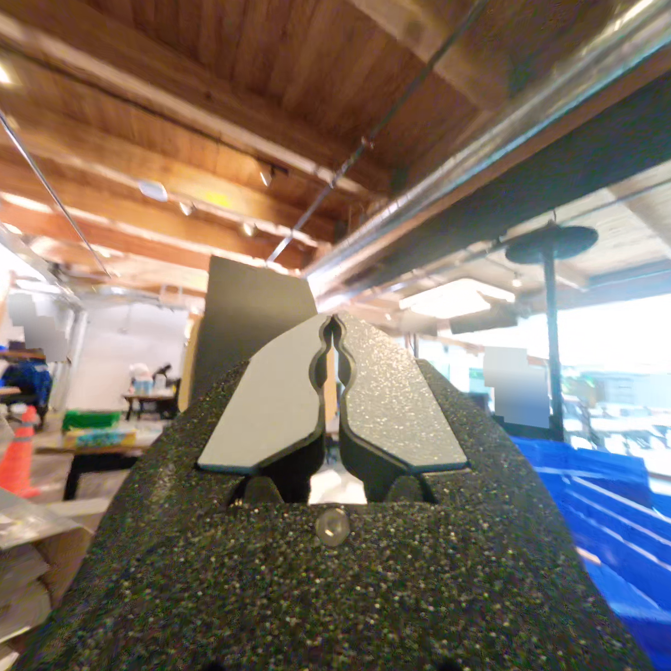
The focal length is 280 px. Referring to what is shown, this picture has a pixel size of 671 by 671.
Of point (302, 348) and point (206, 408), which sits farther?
point (302, 348)

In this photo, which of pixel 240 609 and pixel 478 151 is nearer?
pixel 240 609

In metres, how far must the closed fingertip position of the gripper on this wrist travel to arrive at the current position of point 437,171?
2.431

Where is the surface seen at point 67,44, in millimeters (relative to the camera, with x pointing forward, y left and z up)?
(1801, 1713, 1859)

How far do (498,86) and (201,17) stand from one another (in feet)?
6.666

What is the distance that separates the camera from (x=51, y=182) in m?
3.546

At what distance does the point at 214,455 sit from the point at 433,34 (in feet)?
7.926

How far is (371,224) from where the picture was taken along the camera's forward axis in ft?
9.439

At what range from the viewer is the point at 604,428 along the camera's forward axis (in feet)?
14.104

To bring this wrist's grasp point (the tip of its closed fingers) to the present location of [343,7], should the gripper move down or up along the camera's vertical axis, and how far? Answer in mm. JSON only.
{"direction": "up", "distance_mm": 2042}

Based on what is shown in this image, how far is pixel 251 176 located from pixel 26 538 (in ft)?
12.644

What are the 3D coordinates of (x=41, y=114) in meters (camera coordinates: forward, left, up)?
(2.640, 2.758, 2.069)

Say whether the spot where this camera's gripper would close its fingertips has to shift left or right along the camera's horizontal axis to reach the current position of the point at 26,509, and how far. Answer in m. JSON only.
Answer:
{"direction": "left", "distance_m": 0.299}

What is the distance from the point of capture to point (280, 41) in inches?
77.99

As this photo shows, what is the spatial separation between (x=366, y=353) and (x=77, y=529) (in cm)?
33.7

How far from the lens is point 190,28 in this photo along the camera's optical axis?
196.4 centimetres

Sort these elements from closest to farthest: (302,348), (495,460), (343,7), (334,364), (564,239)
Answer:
(495,460) < (302,348) < (334,364) < (564,239) < (343,7)

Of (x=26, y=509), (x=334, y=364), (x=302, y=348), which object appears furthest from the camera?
(x=334, y=364)

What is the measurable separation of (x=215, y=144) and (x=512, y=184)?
2.849 metres

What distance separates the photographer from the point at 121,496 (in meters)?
0.058

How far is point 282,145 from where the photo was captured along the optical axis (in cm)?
246.8

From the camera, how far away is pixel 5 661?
0.218 metres

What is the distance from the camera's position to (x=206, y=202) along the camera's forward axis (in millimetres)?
3306

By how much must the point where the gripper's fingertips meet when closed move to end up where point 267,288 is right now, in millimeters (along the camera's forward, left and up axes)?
(605, 179, 115)

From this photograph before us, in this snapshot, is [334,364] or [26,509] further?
[334,364]

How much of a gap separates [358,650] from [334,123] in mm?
3252

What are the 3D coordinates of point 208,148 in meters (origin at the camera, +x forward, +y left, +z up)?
(2.983, 1.350, 1.983)
